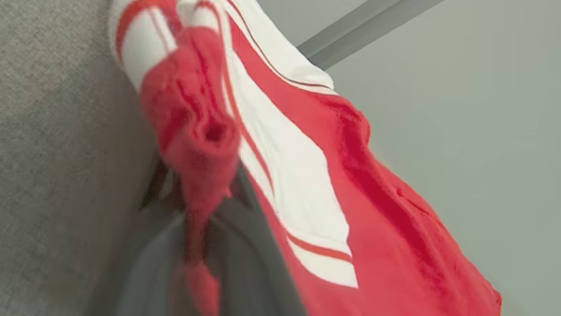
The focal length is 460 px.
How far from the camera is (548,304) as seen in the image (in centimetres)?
118.3

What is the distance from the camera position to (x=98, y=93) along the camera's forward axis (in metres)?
0.171

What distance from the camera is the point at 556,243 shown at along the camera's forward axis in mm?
1020

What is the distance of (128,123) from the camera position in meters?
0.179

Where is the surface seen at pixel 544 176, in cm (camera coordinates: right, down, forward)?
(44.1, 2.8, 88.8)

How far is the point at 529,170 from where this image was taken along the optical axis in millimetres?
880

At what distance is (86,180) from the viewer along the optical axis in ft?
0.497

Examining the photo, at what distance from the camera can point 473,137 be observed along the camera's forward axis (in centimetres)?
83.4

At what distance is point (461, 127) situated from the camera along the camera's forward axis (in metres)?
0.821

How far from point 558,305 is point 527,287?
4.56 inches

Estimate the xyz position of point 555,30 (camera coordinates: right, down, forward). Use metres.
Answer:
(0.371, -0.176, 0.696)
